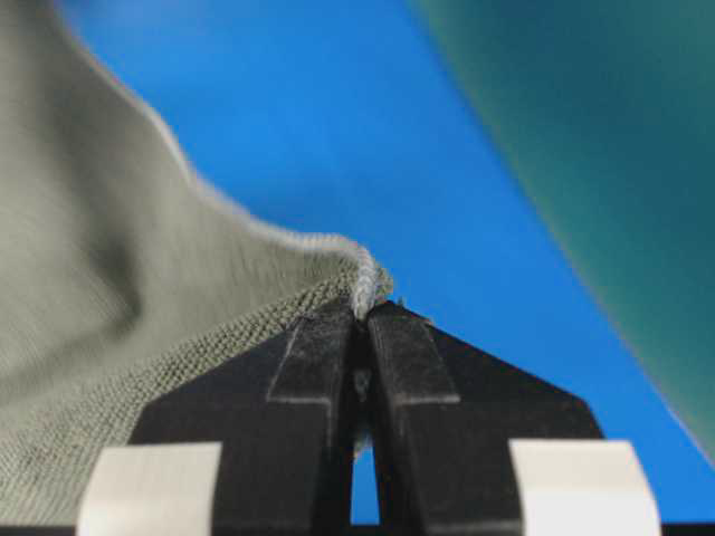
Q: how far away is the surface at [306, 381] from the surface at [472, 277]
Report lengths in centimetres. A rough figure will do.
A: 49 centimetres
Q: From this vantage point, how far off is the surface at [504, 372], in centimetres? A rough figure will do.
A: 10 centimetres
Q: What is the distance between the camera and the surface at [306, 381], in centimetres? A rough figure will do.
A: 10 centimetres
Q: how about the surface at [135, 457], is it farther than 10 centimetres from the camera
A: No
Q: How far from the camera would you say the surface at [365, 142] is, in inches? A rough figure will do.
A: 24 inches
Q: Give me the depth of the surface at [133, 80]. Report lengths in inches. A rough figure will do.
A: 24 inches
